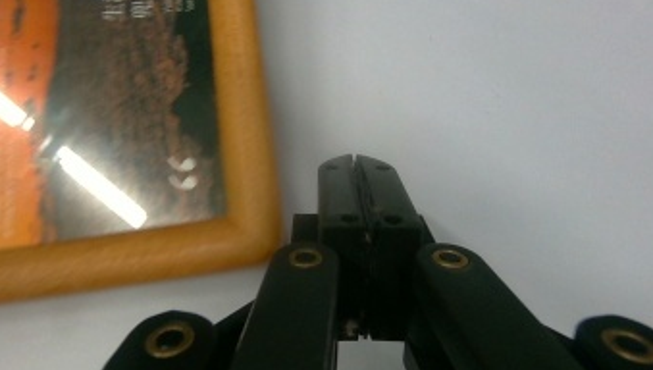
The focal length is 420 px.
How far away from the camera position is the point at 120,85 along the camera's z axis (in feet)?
0.40

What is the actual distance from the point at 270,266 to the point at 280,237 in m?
0.05

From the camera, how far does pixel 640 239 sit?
0.446 ft

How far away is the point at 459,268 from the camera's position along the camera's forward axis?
0.07 meters

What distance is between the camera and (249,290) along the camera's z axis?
127mm

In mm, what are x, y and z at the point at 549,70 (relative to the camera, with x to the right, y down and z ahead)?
(88, -45, 166)

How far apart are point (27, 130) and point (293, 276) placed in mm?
103

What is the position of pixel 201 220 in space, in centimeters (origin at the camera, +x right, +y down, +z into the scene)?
(-3.5, 1.0, 11.5)

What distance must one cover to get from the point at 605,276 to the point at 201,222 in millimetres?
122

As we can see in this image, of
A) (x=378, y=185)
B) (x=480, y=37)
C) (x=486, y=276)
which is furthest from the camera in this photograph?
(x=480, y=37)

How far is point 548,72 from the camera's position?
0.17 meters

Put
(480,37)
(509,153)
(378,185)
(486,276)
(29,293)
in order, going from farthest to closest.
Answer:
1. (480,37)
2. (509,153)
3. (29,293)
4. (378,185)
5. (486,276)

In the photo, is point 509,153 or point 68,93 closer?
point 68,93

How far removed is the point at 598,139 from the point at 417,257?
0.12 metres

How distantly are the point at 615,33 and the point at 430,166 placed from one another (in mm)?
105

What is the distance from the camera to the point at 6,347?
118mm

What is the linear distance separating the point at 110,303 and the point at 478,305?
4.27 inches

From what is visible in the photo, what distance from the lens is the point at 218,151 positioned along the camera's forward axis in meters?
0.12

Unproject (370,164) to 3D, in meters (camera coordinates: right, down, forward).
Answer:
(0.010, -0.005, 0.100)

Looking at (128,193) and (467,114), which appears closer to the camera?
(128,193)

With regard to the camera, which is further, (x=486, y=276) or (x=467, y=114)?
(x=467, y=114)

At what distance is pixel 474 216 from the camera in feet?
0.46

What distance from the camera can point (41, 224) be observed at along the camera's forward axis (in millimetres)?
113
